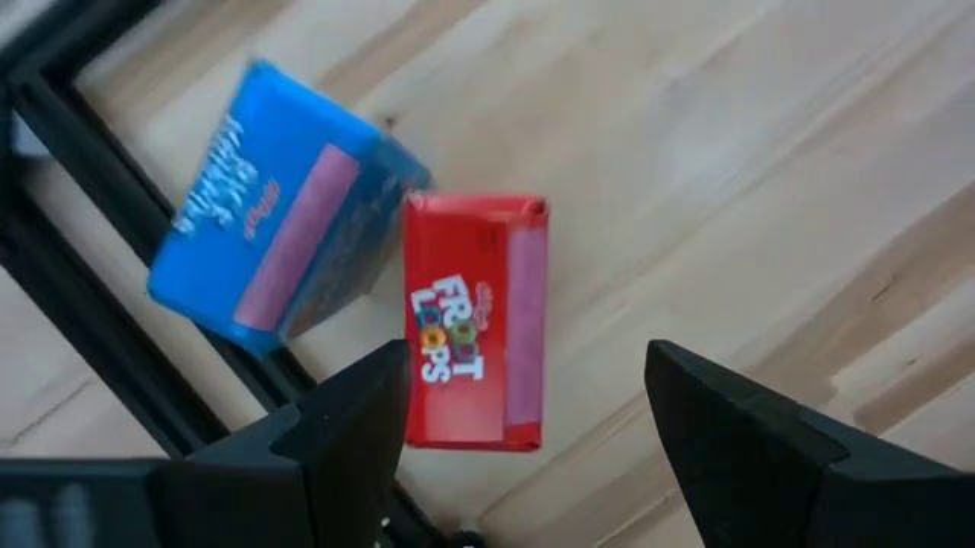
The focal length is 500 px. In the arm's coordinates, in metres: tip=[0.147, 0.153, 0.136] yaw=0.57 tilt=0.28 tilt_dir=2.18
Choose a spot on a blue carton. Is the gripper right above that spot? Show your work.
Blue carton: at (268, 229)
Going straight down, the gripper lands at: (528, 340)
Error right in the picture ≈ -0.070 m
Error up in the picture ≈ 0.030 m
Picture right, in the arm's axes = (cos(yaw), sin(yaw)) = (cos(0.57), sin(0.57)) = (0.842, 0.540)
Picture up, in the arm's axes = (-sin(yaw), cos(yaw)) = (-0.540, 0.842)
Move = error right × picture right + error up × picture up = -0.070 × (0.842, 0.540) + 0.030 × (-0.540, 0.842) = (-0.075, -0.013) m
Target = tip + move = (0.147, 0.153) + (-0.075, -0.013) = (0.072, 0.140) m
Distance to move = √((-0.075)² + (-0.013)²) = 0.076 m
Lined up (within 0.02 m)? 0.076 ≥ 0.02, so no
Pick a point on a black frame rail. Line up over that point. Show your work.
Black frame rail: at (111, 186)
Going straight down, the gripper lands at: (528, 340)
Error right in the picture ≈ -0.198 m
Error up in the picture ≈ 0.057 m
Picture right, in the arm's axes = (cos(yaw), sin(yaw)) = (cos(0.57), sin(0.57)) = (0.842, 0.540)
Picture up, in the arm's axes = (-sin(yaw), cos(yaw)) = (-0.540, 0.842)
Move = error right × picture right + error up × picture up = -0.198 × (0.842, 0.540) + 0.057 × (-0.540, 0.842) = (-0.197, -0.059) m
Target = tip + move = (0.147, 0.153) + (-0.197, -0.059) = (-0.050, 0.094) m
Distance to move = √((-0.197)² + (-0.059)²) = 0.206 m
Lined up to begin with (within 0.02 m)? 0.206 ≥ 0.02, so no
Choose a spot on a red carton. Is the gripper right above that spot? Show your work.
Red carton: at (474, 318)
Going straight down, the gripper lands at: (528, 340)
Error right in the picture ≈ -0.015 m
Error up in the picture ≈ 0.006 m
Picture right, in the arm's axes = (cos(yaw), sin(yaw)) = (cos(0.57), sin(0.57)) = (0.842, 0.540)
Picture up, in the arm's axes = (-sin(yaw), cos(yaw)) = (-0.540, 0.842)
Move = error right × picture right + error up × picture up = -0.015 × (0.842, 0.540) + 0.006 × (-0.540, 0.842) = (-0.016, -0.003) m
Target = tip + move = (0.147, 0.153) + (-0.016, -0.003) = (0.131, 0.150) m
Distance to move = √((-0.016)² + (-0.003)²) = 0.016 m
Lined up (within 0.02 m)? 0.016 < 0.02, so yes
